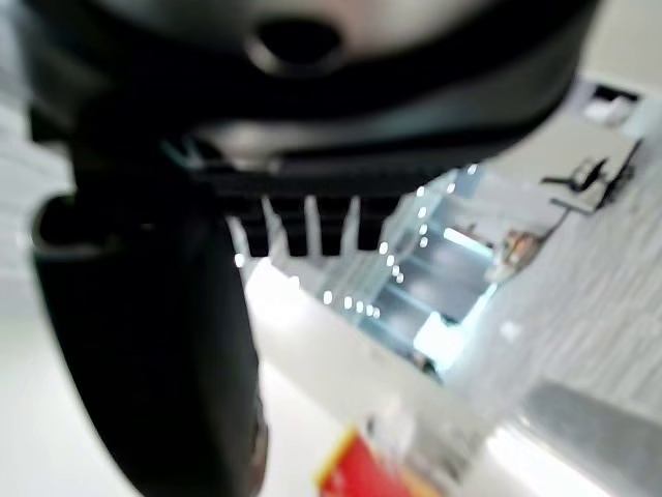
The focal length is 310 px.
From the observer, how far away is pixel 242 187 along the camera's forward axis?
0.071 m

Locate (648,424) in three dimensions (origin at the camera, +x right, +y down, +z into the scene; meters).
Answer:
(0.375, 0.193, 0.358)

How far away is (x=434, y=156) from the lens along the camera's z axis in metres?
0.061

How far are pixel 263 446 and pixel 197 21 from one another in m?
0.090

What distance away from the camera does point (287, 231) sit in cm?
13.7

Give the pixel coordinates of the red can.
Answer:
[354,467]

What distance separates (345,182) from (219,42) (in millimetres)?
36

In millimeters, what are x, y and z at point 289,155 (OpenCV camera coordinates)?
(-8, -20, 60)

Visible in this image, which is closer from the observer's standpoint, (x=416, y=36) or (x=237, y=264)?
(x=416, y=36)

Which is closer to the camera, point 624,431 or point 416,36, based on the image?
point 416,36

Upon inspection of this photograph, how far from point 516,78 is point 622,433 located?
0.541 metres

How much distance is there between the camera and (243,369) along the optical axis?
2.84 inches

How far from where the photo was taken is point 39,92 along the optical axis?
0.049 meters

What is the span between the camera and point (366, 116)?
5.2 centimetres

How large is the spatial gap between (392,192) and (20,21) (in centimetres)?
7.1

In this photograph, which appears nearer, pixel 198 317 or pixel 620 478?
pixel 198 317

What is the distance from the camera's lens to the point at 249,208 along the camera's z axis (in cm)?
10.3

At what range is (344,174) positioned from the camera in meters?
0.067
